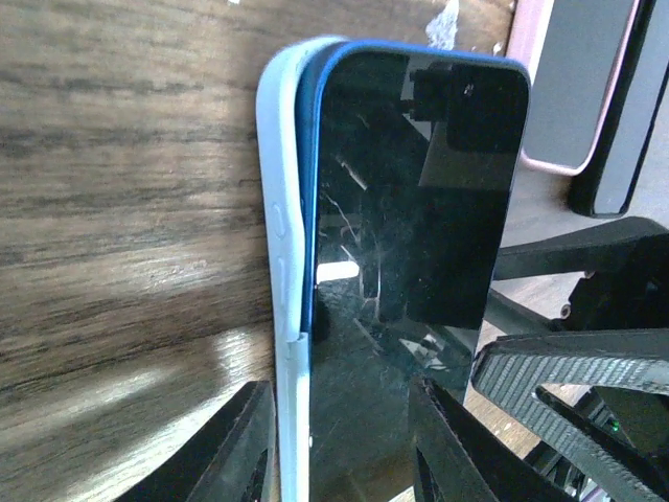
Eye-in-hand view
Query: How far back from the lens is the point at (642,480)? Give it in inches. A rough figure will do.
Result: around 4 inches
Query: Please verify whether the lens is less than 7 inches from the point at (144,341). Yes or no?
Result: yes
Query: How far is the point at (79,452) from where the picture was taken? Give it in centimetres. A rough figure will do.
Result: around 8 centimetres
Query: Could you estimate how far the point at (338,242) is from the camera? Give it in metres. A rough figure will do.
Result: around 0.09 metres
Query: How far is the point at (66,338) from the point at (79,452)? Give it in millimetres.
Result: around 25 millimetres
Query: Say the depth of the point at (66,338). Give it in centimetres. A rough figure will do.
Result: around 7 centimetres
